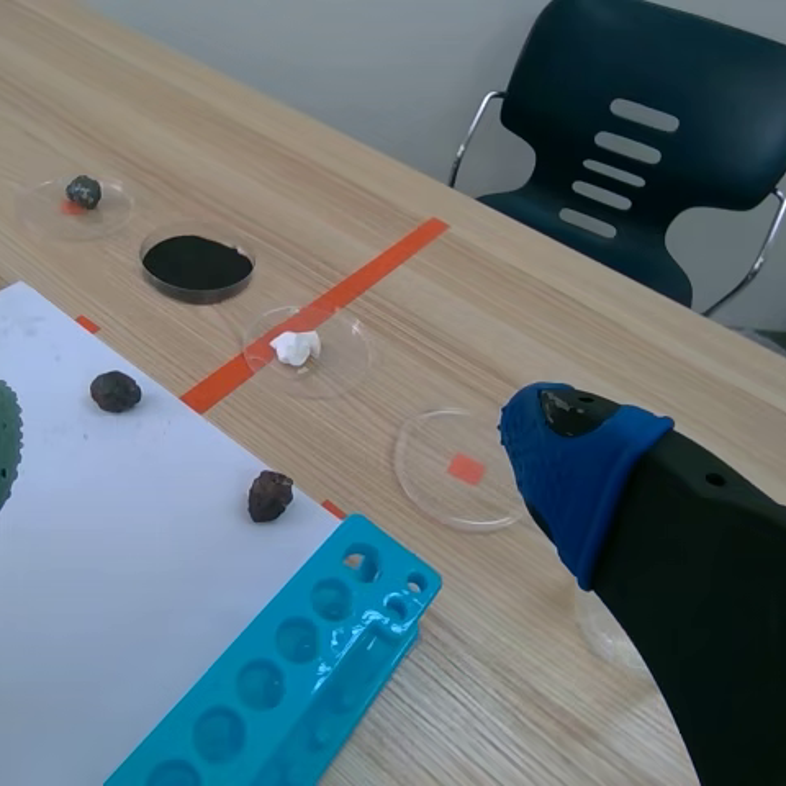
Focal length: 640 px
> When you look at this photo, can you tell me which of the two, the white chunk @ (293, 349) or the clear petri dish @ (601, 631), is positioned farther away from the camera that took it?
the white chunk
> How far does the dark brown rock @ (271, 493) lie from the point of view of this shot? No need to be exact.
35 centimeters
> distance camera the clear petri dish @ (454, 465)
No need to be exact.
41 centimeters
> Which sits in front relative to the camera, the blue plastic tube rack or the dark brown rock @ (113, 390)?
the blue plastic tube rack
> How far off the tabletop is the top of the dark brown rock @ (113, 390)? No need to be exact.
2 centimeters
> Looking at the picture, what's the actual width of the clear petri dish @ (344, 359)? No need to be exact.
9 centimeters
